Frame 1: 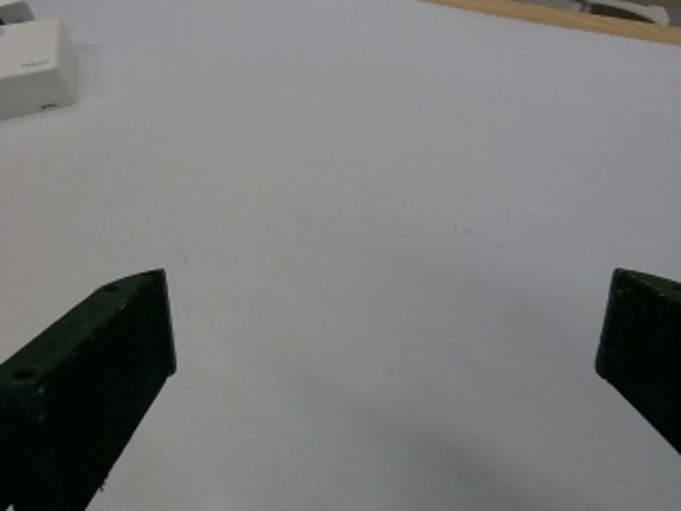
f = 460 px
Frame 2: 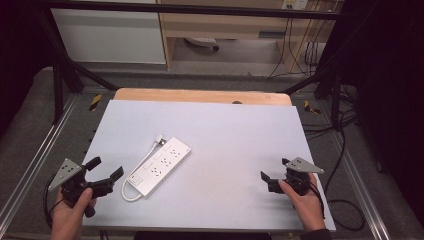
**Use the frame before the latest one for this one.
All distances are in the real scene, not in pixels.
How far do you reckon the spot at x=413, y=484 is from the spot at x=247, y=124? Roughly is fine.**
About 20 centimeters

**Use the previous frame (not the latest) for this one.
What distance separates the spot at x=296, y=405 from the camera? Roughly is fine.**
About 14 centimeters

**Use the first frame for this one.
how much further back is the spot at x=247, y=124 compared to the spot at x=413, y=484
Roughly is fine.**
About 13 centimeters

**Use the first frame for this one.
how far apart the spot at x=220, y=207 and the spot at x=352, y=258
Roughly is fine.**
About 7 centimeters

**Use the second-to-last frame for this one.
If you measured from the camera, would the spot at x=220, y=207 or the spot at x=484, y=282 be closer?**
The spot at x=484, y=282

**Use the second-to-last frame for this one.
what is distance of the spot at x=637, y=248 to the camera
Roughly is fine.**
About 18 centimeters

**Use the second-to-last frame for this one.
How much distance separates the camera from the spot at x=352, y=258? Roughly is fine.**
About 18 centimeters

